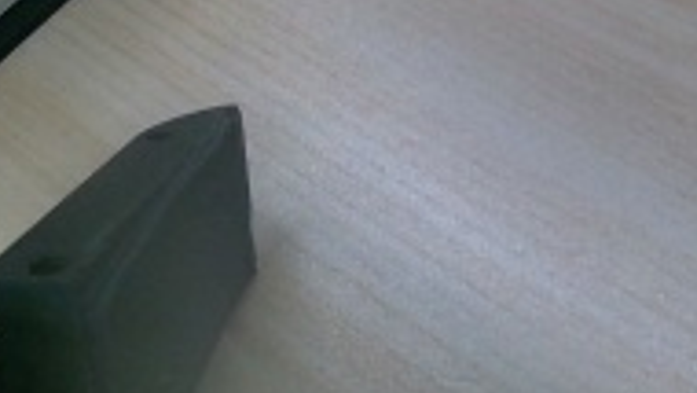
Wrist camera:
| which nearer point column 350, row 101 or point column 166, row 387 | point column 166, row 387 |
| point column 453, row 361 range from camera | 10 cm |
| Euclidean distance point column 438, row 60 to point column 625, row 339 | 5 cm |
| point column 511, row 303 depth | 10 cm |
| depth to point column 566, row 310 | 10 cm |
| measured depth of point column 438, row 60 | 12 cm |
| measured depth of point column 625, row 339 | 10 cm |
